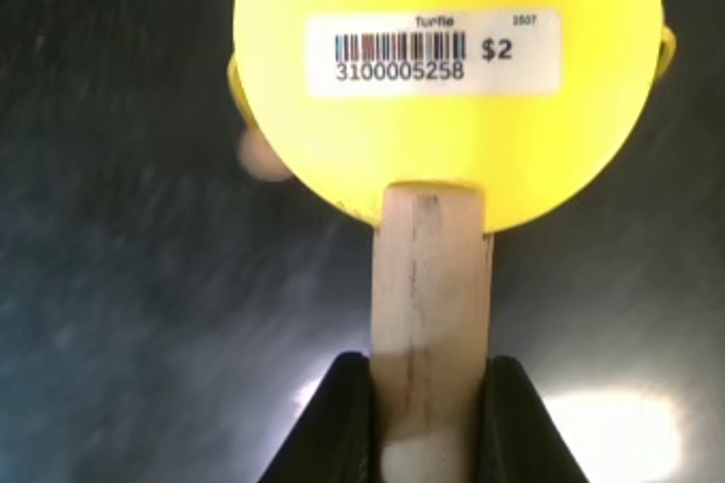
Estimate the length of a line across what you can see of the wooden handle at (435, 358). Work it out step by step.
Real size ≈ 1.4 cm
Edges: (371, 356), (487, 360)
Apparent size = √((487 - 371)² + (360 - 356)²) = 116 px
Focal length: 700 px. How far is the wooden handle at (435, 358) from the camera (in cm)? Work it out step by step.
Depth = focal length · real size / apparent size = 700 · 1.4 / 116 = 8.4 cm
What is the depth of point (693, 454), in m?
0.213
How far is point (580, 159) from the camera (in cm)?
8.6
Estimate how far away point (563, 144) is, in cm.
8.6
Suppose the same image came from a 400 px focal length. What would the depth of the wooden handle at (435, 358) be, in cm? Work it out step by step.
Depth = focal length · real size / apparent size = 400 · 1.4 / 116 = 4.8 cm
